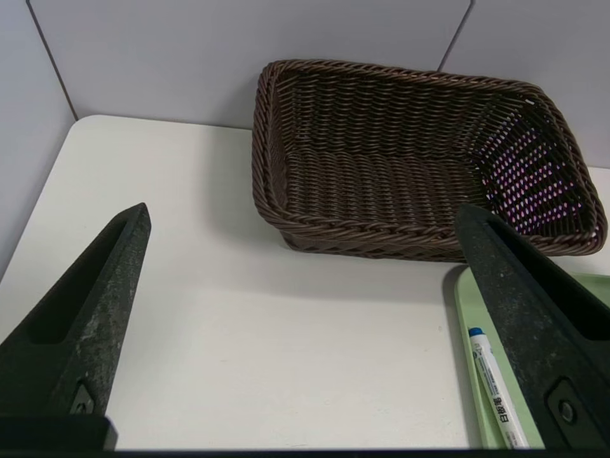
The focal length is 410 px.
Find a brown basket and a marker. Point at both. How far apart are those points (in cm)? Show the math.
Brown basket: pixel (389, 144), depth ~ 47.0 cm
Marker: pixel (490, 377), depth ~ 34.7 cm
Offset in the image plane ~ 22.9 cm
Depth offset = 47.0 - 34.7 = 12.3 cm
Distance = sqrt(offset in the image plane**2 + depth offset**2) = sqrt(22.9**2 + 12.3**2) = 26.0 cm
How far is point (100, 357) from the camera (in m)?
0.082
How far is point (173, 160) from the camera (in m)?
0.467
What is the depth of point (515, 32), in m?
0.376
